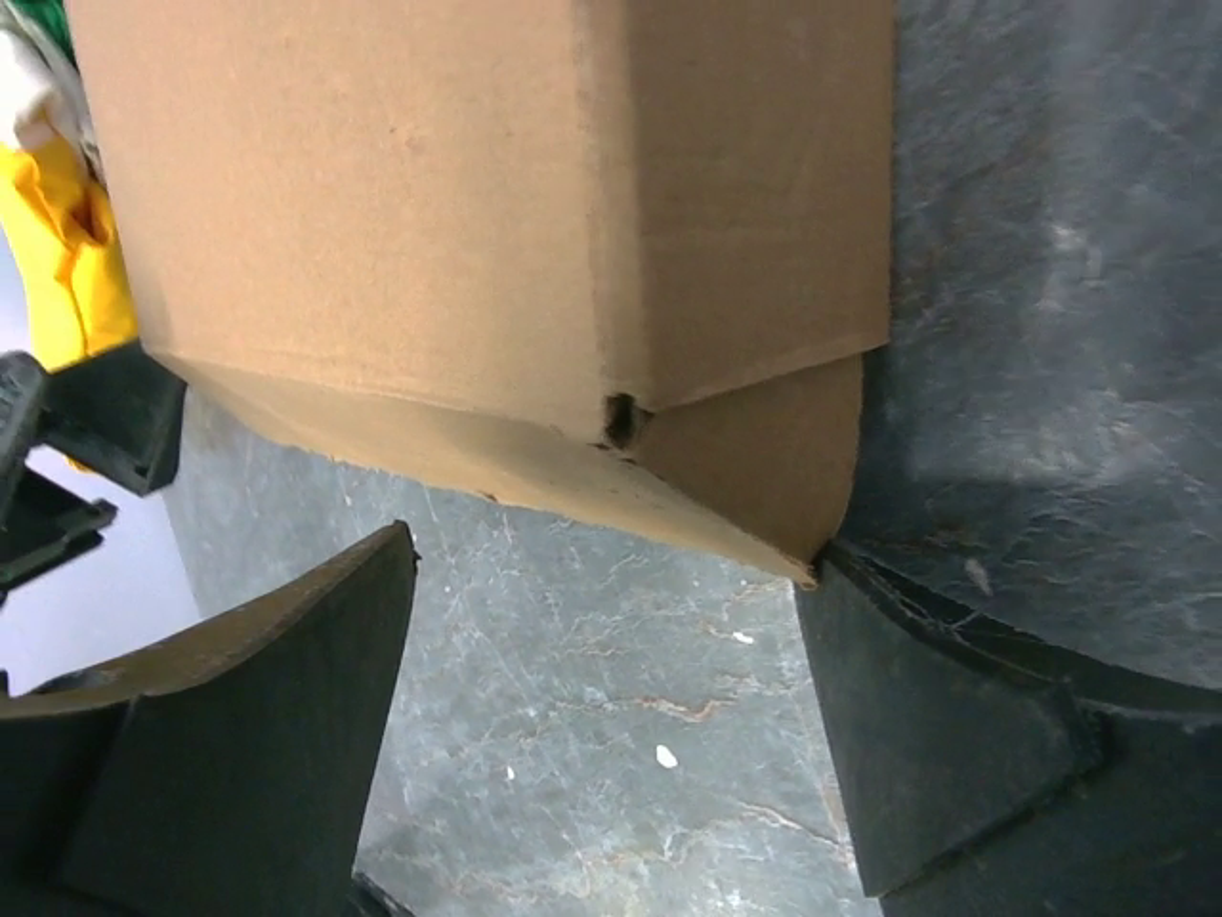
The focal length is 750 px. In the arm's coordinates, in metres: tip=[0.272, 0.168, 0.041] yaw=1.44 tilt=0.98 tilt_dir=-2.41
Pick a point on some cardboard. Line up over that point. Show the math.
Cardboard: pixel (531, 253)
Where the gripper would land: (708, 505)
Error right in the picture ≈ 0.025 m (as if seen from straight overhead; perspective puts the point's pixel left of the landing spot)
Error up in the picture ≈ 0.059 m
Picture right, in the arm's axes = (cos(yaw), sin(yaw)) = (cos(1.44), sin(1.44)) = (0.130, 0.991)
Picture up, in the arm's axes = (-sin(yaw), cos(yaw)) = (-0.991, 0.130)
Move = error right × picture right + error up × picture up = 0.025 × (0.130, 0.991) + 0.059 × (-0.991, 0.130) = (-0.055, 0.032) m
Goal = tip + move = (0.272, 0.168) + (-0.055, 0.032) = (0.217, 0.200) m
Distance to move = √((-0.055)² + 0.032²) = 0.064 m
Already lined up (within 0.02 m)? 0.064 ≥ 0.02, so no
